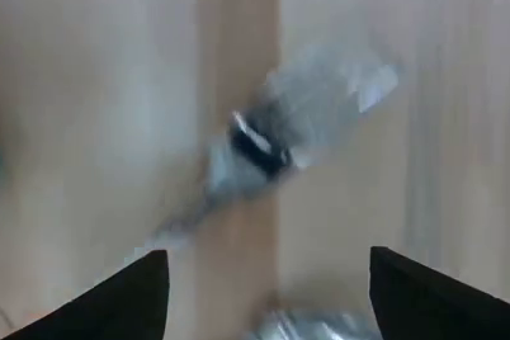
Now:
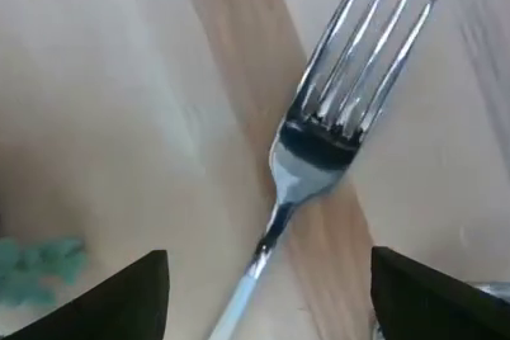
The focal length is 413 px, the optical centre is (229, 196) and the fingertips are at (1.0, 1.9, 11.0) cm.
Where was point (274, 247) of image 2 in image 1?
[192, 231]
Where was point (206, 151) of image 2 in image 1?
[157, 117]
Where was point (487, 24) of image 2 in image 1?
[432, 103]
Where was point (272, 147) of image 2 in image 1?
[218, 136]
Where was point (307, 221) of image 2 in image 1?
[226, 217]
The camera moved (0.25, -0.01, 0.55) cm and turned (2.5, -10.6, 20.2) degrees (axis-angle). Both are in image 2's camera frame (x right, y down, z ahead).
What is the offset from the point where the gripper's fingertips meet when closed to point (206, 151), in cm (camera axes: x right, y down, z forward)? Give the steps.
Same point in image 1: (157, 117)
Lens distortion: small
Corrected for the turn = (157, 117) rotated by (-2.5, 10.6, -20.2) degrees = (214, 152)
Disparity in x = 214 - 206 = 8 px, too small to triangulate
Estimated depth ~ 13.8 cm
Right of the camera = (x - centre x) * depth / focal length = (206 - 229) * 13.8 / 413 = -0.8 cm
Down from the camera = (y - centre y) * depth / focal length = (151 - 196) * 13.8 / 413 = -1.5 cm
From the fingertips = (right, down, depth) - fingertips = (-0.8, -1.5, 13.8) - (1.0, 1.9, 11.0) = (-1.8, -3.4, 2.8) cm
Is that point where the fingertips would close? no
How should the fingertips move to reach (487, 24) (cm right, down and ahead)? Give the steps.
Same point in image 1: (432, 103)
Lens distortion: small
Corrected for the turn = (432, 103) rotated by (-2.5, 10.6, -20.2) degrees = (484, 28)
Disparity in y = 28 - 24 = 4 px, too small to triangulate
Estimated depth ~ 11.7 cm
Right of the camera = (x - centre x) * depth / focal length = (487 - 229) * 11.7 / 413 = 7.3 cm
Down from the camera = (y - centre y) * depth / focal length = (24 - 196) * 11.7 / 413 = -4.9 cm
From the fingertips = (right, down, depth) - fingertips = (7.3, -4.9, 11.7) - (1.0, 1.9, 11.0) = (6.3, -6.8, 0.7) cm
Is that point where the fingertips would close? no
